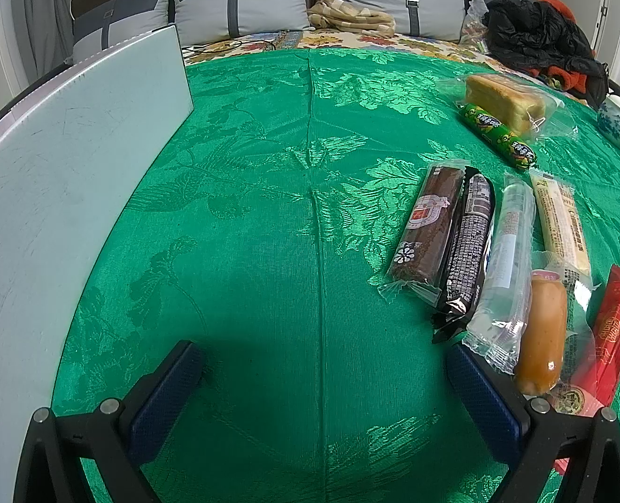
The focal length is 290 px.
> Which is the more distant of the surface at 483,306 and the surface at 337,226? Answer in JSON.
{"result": "surface at 337,226"}
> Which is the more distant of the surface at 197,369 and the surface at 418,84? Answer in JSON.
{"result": "surface at 418,84"}
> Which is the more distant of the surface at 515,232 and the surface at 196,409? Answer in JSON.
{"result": "surface at 515,232"}
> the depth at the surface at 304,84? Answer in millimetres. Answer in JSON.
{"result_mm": 283}
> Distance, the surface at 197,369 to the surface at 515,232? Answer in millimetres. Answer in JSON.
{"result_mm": 163}
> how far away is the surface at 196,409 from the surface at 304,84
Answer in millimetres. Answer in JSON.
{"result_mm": 312}
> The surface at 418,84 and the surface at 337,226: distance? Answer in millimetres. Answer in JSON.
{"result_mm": 261}
